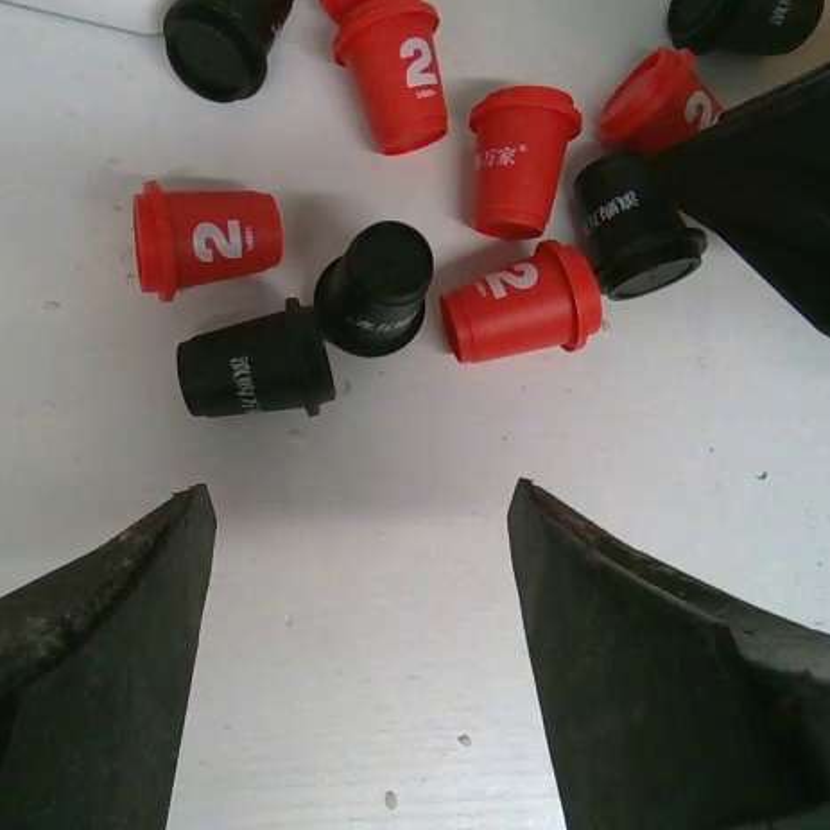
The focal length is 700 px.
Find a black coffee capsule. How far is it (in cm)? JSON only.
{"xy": [219, 31], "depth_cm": 21.4}
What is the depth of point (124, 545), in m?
0.110
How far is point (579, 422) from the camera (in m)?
0.238
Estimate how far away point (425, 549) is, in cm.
22.8
